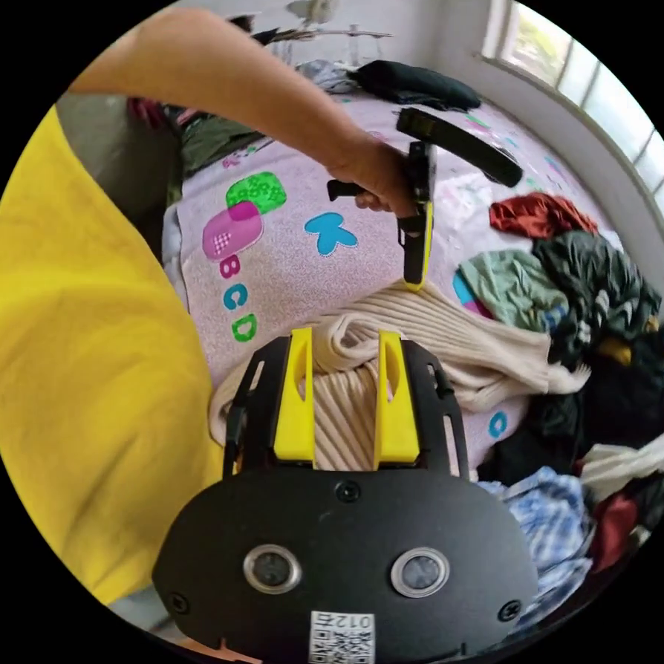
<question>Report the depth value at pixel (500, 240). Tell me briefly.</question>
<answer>Estimated at 324 mm.</answer>
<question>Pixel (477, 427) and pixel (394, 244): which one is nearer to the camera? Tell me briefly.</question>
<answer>Should be pixel (477, 427).</answer>
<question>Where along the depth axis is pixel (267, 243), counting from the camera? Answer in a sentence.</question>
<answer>It's about 322 mm away.</answer>
